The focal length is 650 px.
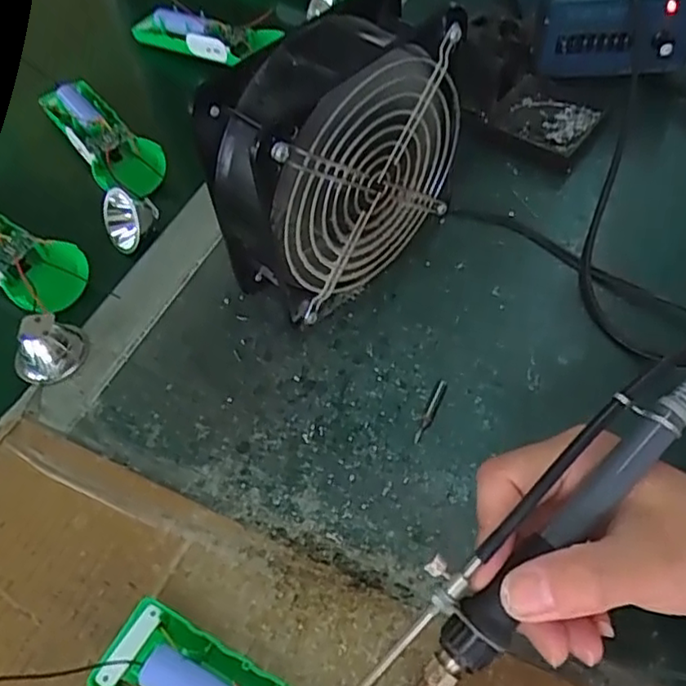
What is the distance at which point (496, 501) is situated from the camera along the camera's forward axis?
0.789 feet

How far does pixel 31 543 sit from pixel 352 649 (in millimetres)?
163

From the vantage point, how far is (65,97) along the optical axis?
18.14 inches

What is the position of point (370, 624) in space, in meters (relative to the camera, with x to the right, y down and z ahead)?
(0.012, 0.127, 0.295)

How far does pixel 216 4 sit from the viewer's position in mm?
565

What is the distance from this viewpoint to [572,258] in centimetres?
40.7

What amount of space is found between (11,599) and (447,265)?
11.75 inches

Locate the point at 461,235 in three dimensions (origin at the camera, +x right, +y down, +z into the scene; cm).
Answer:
(7.7, -7.0, 42.4)

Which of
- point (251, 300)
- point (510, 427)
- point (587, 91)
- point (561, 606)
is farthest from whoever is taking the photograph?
point (587, 91)

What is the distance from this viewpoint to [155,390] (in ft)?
1.217

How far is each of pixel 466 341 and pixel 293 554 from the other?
6.14 inches

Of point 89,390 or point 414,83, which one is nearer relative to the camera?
point 414,83

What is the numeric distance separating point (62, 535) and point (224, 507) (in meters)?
0.079

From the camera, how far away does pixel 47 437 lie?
34.8 cm

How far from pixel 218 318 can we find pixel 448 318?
13.9cm

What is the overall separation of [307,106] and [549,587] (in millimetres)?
212

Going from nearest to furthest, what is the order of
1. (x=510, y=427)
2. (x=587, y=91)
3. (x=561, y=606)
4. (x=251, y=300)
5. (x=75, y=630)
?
(x=561, y=606)
(x=75, y=630)
(x=510, y=427)
(x=251, y=300)
(x=587, y=91)

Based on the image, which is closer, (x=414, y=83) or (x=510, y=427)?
(x=414, y=83)

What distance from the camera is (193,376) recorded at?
375 millimetres

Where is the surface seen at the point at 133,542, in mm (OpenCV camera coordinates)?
(-102, 97, 319)

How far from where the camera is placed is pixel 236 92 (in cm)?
29.6

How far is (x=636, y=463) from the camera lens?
23.5 cm

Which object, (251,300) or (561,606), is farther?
(251,300)
